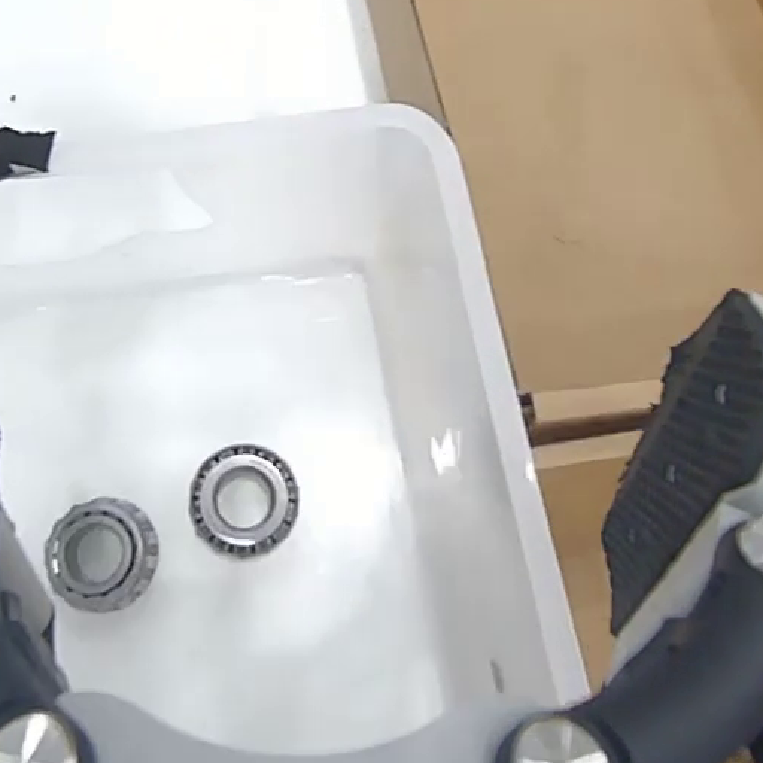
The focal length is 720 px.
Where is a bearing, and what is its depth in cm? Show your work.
Location: (100, 558)
Edges: (45, 555), (158, 555)
Apparent span = 158 - 45 = 113 px
Real span ≈ 3.8 cm
Distance = focal length * real span / apparent span = 720 * 3.8 / 113 = 24.2 cm
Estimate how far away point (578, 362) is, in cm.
27.7
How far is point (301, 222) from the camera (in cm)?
25.6
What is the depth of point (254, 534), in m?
0.242
